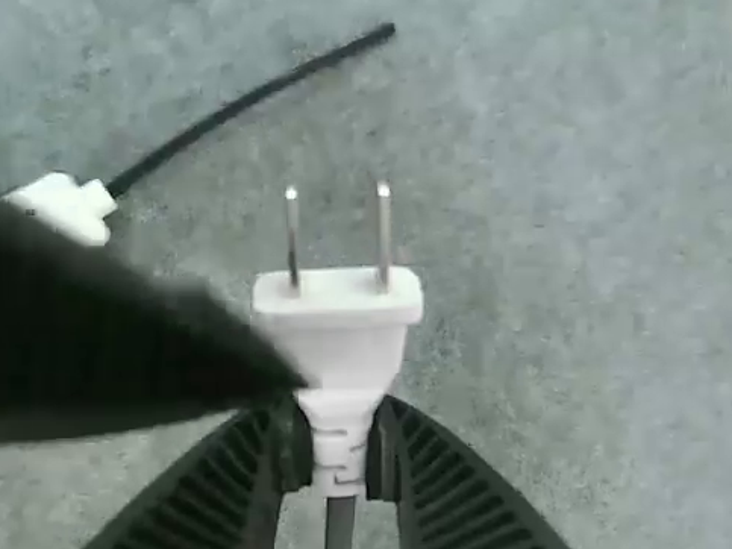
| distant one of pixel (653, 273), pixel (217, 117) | Pixel (653, 273). |
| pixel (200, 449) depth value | 108 mm. |
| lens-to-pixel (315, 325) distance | 108 mm. |
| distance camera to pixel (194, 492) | 99 mm. |
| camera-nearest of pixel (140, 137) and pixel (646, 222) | Pixel (140, 137). |
